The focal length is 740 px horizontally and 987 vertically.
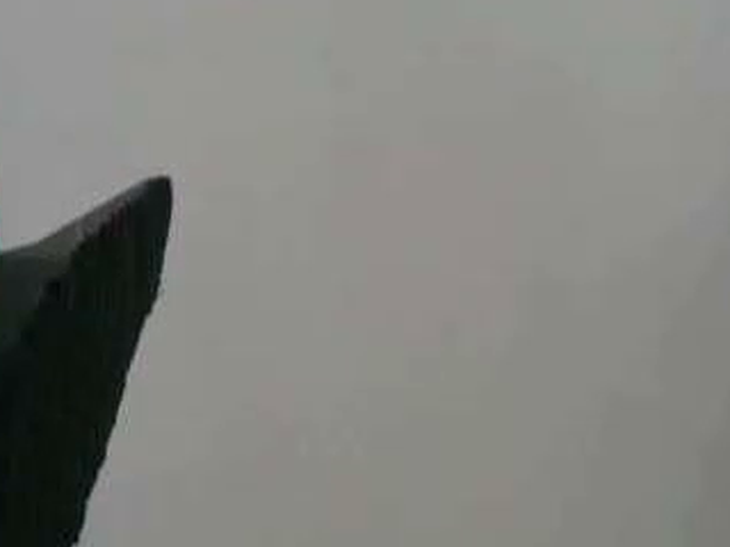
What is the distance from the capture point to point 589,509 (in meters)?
0.540

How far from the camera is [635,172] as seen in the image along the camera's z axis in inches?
19.47

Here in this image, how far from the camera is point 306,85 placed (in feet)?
1.711

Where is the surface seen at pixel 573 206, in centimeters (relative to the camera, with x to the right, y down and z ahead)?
(14.5, -3.5, 50.5)

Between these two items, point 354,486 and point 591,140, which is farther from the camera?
point 354,486

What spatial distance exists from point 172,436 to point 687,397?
0.381m

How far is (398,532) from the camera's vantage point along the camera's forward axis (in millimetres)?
567

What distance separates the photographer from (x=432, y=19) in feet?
1.640

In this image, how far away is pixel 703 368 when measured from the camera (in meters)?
0.509

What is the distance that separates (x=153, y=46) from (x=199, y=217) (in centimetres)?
9.8

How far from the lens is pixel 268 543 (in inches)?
23.07

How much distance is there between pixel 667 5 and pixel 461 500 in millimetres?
299

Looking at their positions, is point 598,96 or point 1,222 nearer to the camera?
point 598,96

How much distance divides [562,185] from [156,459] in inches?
13.55

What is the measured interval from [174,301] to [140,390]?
2.42 inches

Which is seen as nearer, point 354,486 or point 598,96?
point 598,96

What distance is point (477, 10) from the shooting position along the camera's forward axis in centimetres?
49.4

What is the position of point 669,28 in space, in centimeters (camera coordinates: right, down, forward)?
(20.3, -12.2, 47.5)

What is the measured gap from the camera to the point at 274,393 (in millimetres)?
564

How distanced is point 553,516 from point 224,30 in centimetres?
35.4

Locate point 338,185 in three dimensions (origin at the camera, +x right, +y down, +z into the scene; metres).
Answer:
(-0.017, -0.048, 0.530)
